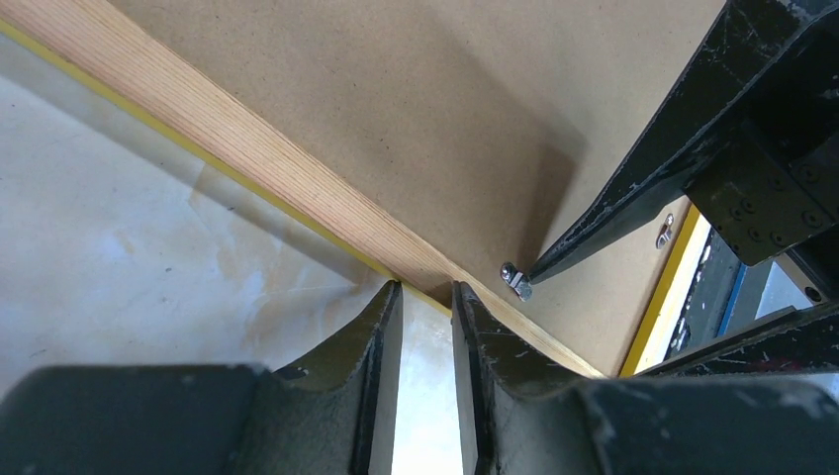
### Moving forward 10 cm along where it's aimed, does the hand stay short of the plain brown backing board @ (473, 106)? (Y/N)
N

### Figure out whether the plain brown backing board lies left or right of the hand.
right

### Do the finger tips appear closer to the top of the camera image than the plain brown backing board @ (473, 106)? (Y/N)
N

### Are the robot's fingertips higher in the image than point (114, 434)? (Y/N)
Y

